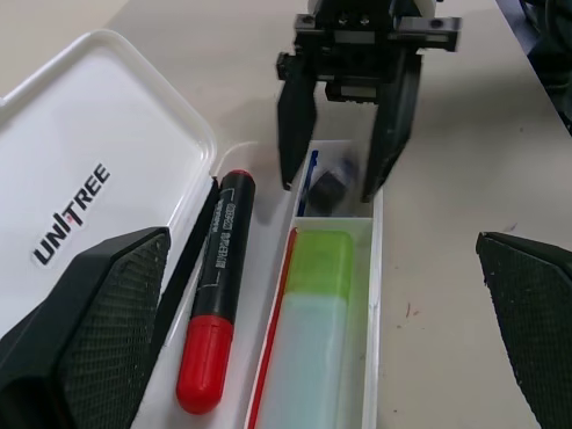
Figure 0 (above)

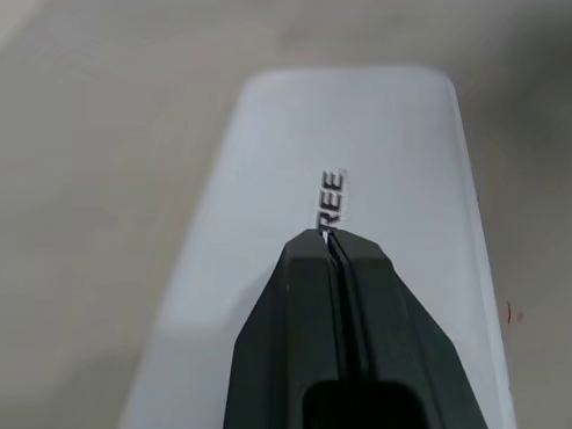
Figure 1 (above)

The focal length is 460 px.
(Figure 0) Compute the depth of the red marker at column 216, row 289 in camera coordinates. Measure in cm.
roughly 17.5 cm
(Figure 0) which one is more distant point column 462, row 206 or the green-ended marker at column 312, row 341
point column 462, row 206
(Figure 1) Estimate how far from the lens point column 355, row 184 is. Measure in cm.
roughly 12.6 cm
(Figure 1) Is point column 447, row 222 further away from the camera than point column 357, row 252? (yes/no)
yes
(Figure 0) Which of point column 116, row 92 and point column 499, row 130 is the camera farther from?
point column 499, row 130
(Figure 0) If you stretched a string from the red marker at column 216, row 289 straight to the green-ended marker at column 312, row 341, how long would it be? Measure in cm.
roughly 4.1 cm
